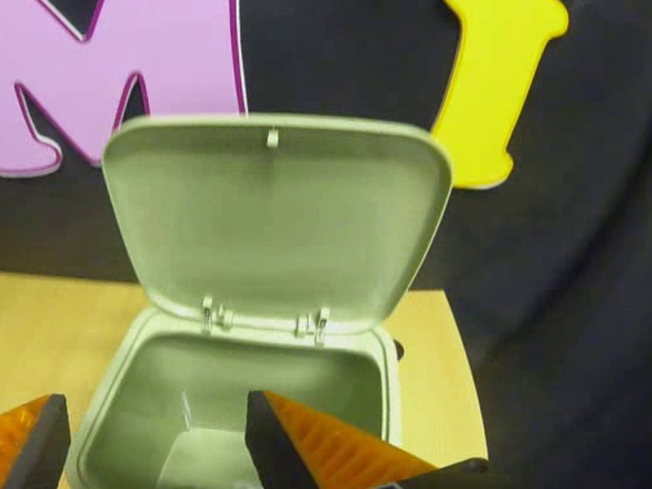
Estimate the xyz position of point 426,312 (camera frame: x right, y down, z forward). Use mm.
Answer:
(187, 132, 720)

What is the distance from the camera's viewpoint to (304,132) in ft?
0.63

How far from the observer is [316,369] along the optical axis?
1.232ft

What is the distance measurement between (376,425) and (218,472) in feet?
0.89

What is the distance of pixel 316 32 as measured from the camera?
1.117ft

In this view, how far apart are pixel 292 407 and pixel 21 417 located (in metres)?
0.09

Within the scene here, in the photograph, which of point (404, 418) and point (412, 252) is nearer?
point (412, 252)

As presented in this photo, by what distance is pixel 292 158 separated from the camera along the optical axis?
0.668 ft

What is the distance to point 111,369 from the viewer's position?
9.84 inches

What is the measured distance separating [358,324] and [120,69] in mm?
329

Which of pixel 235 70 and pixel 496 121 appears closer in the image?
pixel 235 70

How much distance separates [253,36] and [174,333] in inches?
11.79

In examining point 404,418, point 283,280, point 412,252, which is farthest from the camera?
point 404,418

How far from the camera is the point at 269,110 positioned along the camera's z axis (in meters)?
0.39

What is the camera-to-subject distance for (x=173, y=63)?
1.095 feet

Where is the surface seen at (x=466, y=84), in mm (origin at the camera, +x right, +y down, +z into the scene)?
(166, -178, 394)

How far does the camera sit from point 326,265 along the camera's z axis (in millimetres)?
264

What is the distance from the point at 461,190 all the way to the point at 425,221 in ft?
1.01

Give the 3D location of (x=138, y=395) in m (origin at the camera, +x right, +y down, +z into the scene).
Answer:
(-0.140, 0.142, 0.294)

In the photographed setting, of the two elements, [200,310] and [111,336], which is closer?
[200,310]

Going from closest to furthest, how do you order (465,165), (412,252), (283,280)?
(412,252)
(283,280)
(465,165)

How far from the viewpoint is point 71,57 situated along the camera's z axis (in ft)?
0.99

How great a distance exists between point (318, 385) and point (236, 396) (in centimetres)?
9.5
